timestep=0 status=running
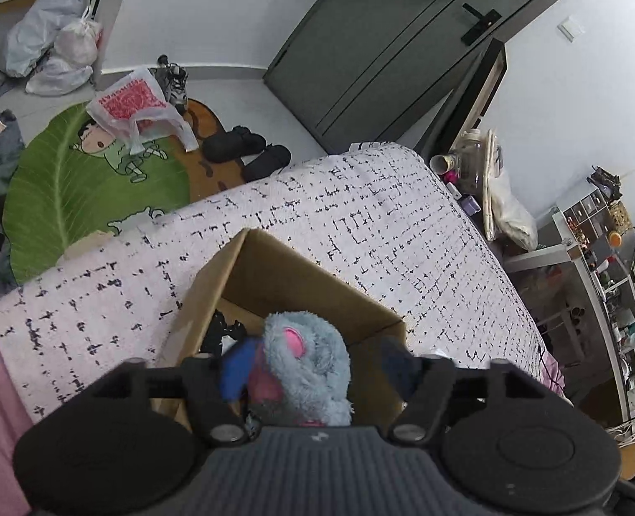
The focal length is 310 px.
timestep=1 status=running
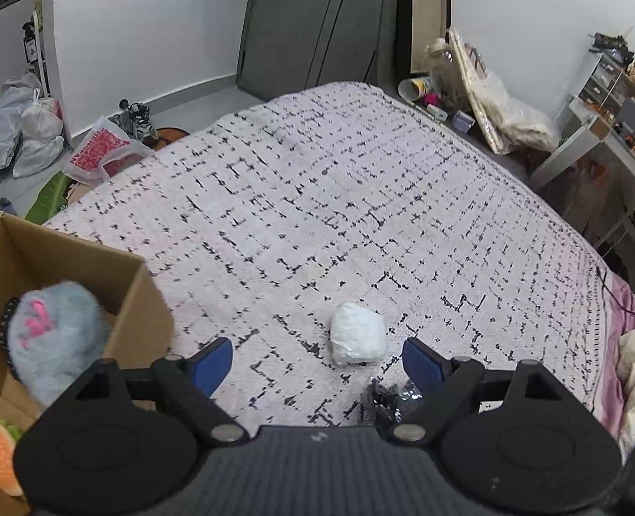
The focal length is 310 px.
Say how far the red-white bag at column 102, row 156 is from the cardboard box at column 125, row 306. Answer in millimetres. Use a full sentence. Going straight from the red-white bag at column 102, row 156 to the cardboard box at column 125, row 306 covers 955 mm.
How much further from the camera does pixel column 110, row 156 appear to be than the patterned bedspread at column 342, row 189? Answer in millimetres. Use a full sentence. Measured from the camera, pixel column 110, row 156 sits behind the patterned bedspread at column 342, row 189 by 430 mm.
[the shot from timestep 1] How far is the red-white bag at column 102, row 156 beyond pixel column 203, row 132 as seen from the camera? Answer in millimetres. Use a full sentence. The distance from the camera to the red-white bag at column 102, row 156 exceeds that to pixel column 203, row 132 by 415 mm.
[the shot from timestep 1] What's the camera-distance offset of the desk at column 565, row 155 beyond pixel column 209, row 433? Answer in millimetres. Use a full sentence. The range offset of the desk at column 565, row 155 beyond pixel column 209, row 433 is 432 mm.
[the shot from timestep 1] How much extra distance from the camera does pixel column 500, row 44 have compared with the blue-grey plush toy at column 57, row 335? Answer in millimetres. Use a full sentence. Relative to the blue-grey plush toy at column 57, row 335, pixel column 500, row 44 is further back by 543 mm.
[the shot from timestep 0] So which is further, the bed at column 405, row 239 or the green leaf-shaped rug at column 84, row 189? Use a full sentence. Checking the bed at column 405, row 239 against the green leaf-shaped rug at column 84, row 189, the farther from the camera turns out to be the green leaf-shaped rug.
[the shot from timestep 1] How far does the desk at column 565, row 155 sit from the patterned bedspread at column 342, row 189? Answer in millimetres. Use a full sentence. The 3D distance between the patterned bedspread at column 342, row 189 and the desk at column 565, row 155 comes to 551 mm.
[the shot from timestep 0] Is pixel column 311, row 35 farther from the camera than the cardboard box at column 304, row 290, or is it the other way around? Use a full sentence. Between pixel column 311, row 35 and the cardboard box at column 304, row 290, the one lying at greater depth is pixel column 311, row 35.
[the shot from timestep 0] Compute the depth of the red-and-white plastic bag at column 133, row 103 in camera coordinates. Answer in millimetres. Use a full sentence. The picture puts the red-and-white plastic bag at column 133, row 103 at a depth of 738 mm.
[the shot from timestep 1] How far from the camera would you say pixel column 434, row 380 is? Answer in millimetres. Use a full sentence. Pixel column 434, row 380 sits 101 mm from the camera.
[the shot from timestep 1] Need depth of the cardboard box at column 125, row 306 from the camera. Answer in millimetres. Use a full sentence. The z-distance from the camera to the cardboard box at column 125, row 306 is 134 mm.
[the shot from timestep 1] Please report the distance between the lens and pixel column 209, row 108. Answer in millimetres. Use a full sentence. In camera coordinates, pixel column 209, row 108 has a depth of 1251 mm.
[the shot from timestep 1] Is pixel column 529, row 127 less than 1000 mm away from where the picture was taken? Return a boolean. True
